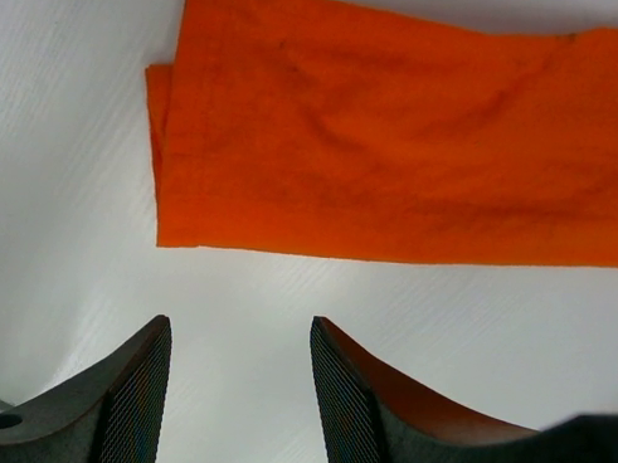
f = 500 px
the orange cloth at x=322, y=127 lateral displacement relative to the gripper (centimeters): right: 4.3
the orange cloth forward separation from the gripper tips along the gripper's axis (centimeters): 14.0
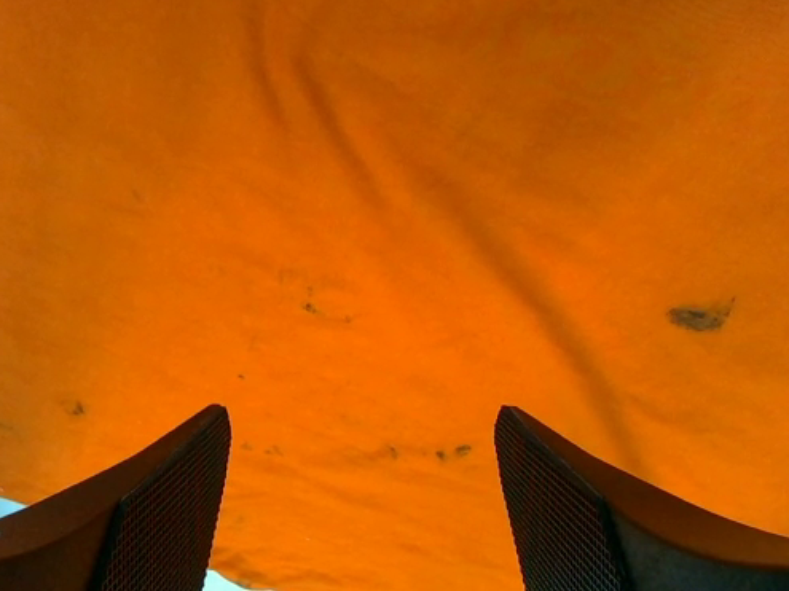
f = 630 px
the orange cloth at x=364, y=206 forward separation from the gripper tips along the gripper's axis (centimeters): 8.7
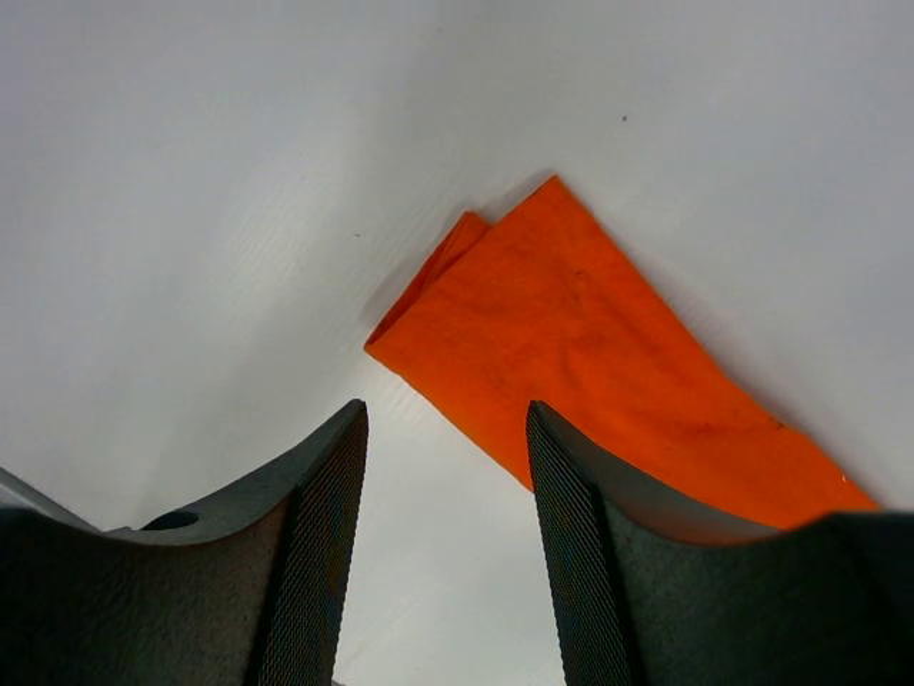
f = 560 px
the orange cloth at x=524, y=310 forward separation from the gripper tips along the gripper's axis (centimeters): 12.8
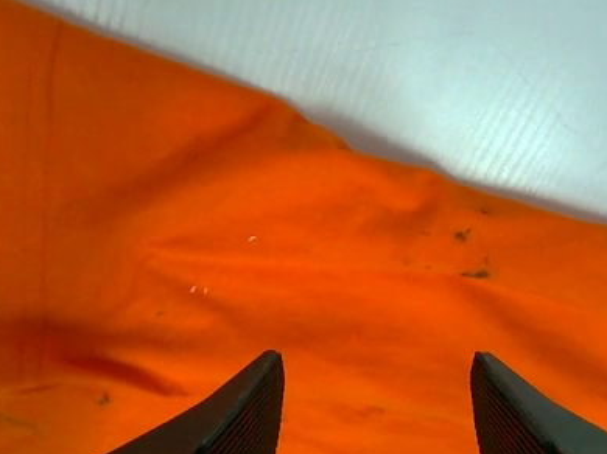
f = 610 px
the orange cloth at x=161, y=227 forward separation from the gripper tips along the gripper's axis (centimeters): 10.3
